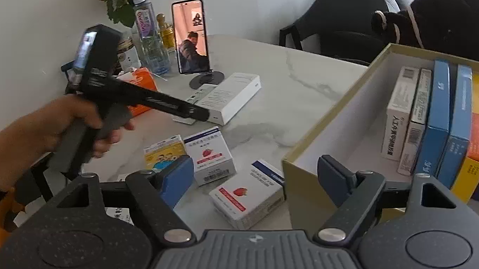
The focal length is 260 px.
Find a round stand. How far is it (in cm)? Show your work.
Pixel: (213, 77)
Opposite edges: (189, 83), (224, 75)
Apparent size = √((224 − 189)² + (83 − 75)²) = 36 px
Actual size ≈ 8.9 cm
Distance = focal length × actual size / apparent size = 260 × 8.9 / 36 = 64.3 cm
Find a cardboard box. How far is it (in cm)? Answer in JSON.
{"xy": [418, 121], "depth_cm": 25.5}
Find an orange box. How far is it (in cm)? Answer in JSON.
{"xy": [140, 77], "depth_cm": 54.2}
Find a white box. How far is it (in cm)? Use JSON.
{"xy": [234, 91], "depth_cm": 50.2}
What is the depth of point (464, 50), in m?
0.72
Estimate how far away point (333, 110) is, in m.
0.26
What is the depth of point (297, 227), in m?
0.25
